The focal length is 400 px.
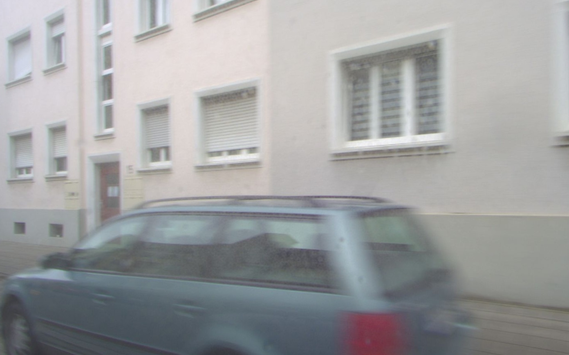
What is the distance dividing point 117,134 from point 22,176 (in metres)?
5.83

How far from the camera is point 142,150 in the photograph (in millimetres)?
10236

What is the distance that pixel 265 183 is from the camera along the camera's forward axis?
7743 millimetres

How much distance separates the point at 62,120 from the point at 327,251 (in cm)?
1174

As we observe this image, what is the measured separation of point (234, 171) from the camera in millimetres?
8256

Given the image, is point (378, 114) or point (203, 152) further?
point (203, 152)

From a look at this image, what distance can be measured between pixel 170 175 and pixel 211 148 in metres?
1.27

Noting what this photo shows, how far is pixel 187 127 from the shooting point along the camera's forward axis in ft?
30.1

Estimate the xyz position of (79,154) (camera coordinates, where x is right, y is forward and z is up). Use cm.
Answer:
(-568, 1198, 59)

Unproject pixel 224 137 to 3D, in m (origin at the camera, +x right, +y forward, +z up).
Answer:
(-1.23, 8.69, 0.79)

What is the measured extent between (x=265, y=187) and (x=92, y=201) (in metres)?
6.37

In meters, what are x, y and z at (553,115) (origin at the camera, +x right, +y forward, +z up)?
(3.21, 4.53, 0.72)

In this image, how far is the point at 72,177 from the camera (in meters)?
12.1

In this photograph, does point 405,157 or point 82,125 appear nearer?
point 405,157

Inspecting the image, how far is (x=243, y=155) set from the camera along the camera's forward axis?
27.6 feet

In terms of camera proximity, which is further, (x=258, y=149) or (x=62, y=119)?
(x=62, y=119)

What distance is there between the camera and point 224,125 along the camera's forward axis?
8.74m

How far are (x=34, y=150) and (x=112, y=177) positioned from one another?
133 inches

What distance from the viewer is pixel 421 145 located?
5.71m

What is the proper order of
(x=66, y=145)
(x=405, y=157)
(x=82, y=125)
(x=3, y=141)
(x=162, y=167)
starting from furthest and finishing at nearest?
(x=3, y=141) > (x=66, y=145) > (x=82, y=125) > (x=162, y=167) > (x=405, y=157)

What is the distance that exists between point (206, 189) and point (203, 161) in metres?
0.63

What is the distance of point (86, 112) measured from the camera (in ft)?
39.5

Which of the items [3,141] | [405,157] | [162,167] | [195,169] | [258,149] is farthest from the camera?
[3,141]
